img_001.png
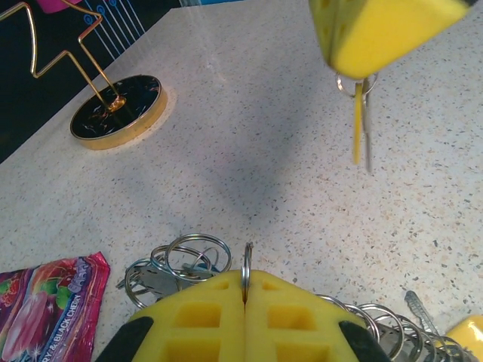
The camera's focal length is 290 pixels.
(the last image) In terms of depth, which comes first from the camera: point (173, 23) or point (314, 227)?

point (314, 227)

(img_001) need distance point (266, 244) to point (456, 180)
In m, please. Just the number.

0.171

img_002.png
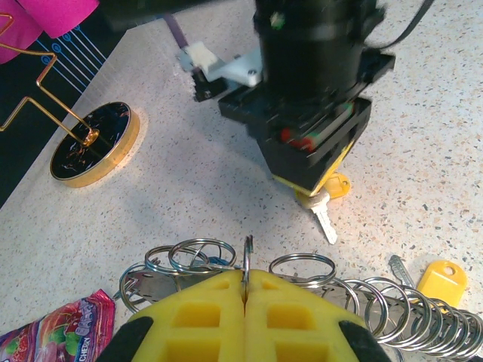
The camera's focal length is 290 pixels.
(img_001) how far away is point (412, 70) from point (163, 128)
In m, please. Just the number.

0.324

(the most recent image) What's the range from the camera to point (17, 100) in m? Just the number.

0.508

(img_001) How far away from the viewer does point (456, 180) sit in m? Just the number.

0.247

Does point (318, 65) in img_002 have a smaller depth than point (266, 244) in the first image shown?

yes

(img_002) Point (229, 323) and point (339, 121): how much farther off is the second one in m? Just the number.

0.094

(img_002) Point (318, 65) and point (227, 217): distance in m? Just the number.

0.179

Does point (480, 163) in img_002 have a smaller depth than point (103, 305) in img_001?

yes

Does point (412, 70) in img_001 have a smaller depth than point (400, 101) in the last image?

no

